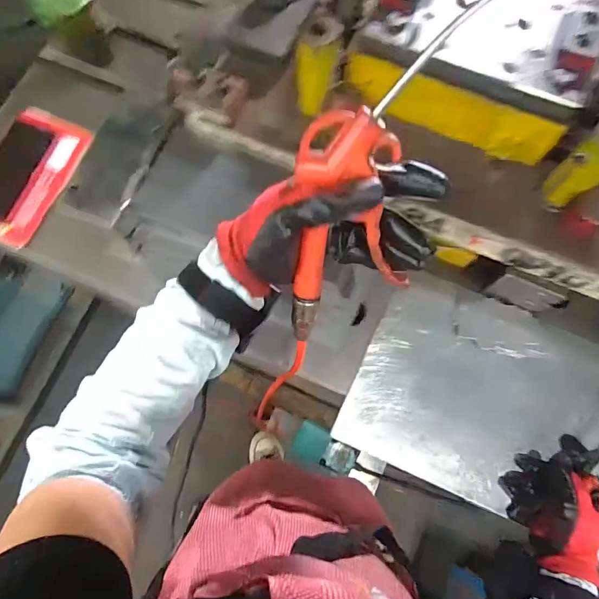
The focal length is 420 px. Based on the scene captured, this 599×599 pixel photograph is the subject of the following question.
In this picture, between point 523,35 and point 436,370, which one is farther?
point 436,370

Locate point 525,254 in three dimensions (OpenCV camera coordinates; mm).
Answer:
(260, -49, 477)

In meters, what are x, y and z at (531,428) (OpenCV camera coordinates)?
(0.302, 0.169, 0.524)

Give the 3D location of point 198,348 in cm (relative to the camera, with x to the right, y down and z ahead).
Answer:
(-7.6, 3.8, 31.6)

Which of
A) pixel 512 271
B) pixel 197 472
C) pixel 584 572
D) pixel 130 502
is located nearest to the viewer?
pixel 130 502

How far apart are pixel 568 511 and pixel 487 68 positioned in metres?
0.463

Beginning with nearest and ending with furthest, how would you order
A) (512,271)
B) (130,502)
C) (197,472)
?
(130,502), (512,271), (197,472)

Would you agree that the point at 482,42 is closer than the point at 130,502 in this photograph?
No

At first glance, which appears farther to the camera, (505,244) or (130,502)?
(505,244)

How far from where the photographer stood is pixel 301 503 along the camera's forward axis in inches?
19.03

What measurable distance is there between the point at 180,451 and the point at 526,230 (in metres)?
1.169

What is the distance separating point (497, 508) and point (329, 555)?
236 mm

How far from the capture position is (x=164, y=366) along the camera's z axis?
0.306 metres

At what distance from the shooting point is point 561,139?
454 millimetres

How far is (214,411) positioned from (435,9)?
1159 millimetres

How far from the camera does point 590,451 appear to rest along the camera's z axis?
19.14 inches

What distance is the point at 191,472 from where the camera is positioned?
1259mm

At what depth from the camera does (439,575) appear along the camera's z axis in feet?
4.373

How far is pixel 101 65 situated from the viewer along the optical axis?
713 millimetres

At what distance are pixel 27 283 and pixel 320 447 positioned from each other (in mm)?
1004

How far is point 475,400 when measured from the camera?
536 mm

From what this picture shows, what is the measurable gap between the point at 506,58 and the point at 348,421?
0.433m

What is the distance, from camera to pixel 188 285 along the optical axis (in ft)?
1.064
